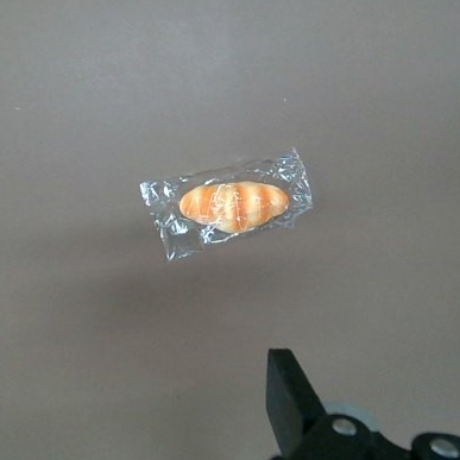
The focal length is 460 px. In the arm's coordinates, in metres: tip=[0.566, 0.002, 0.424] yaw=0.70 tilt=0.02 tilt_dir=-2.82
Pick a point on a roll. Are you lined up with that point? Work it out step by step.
Roll: at (233, 206)
Where the gripper would land: (156, 173)
Gap right in the image ~ 0.093 m
Gap up in the image ~ -0.039 m
Image right, in the arm's axes = (cos(yaw), sin(yaw)) = (cos(0.70), sin(0.70)) = (0.765, 0.644)
Image up, in the arm's axes = (-sin(yaw), cos(yaw)) = (-0.644, 0.765)
Move = gap right * image right + gap up * image up = 0.093 * (0.765, 0.644) + (-0.039) * (-0.644, 0.765) = (0.096, 0.030) m
Target = tip + move = (0.566, 0.002) + (0.096, 0.030) = (0.662, 0.032) m
Distance to move = sqrt(0.096**2 + 0.030**2) = 0.101 m
Lined up (within 0.02 m)? 0.101 >= 0.02, so no
